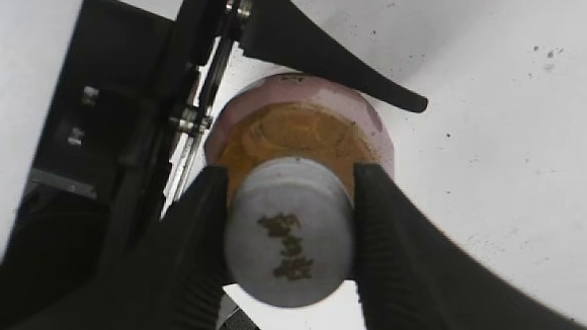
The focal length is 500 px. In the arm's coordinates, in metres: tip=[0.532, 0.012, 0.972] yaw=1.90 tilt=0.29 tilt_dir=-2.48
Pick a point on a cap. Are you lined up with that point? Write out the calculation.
Cap: pixel (288, 242)
Where the gripper would land: (293, 205)
Offset right in the picture ≈ 0.000 m
Offset up in the picture ≈ -0.003 m
Picture right, in the arm's axes = (cos(yaw), sin(yaw)) = (cos(1.90), sin(1.90)) = (-0.323, 0.946)
Picture up, in the arm's axes = (-sin(yaw), cos(yaw)) = (-0.946, -0.323)
Move = offset right × picture right + offset up × picture up = 0.000 × (-0.323, 0.946) + (-0.003) × (-0.946, -0.323) = (0.003, 0.001) m
New position = tip + move = (0.532, 0.012) + (0.003, 0.001) = (0.535, 0.013) m
Distance to move = √(0.003² + 0.001²) = 0.003 m
Lined up (within 0.02 m)? 0.003 < 0.02, so yes
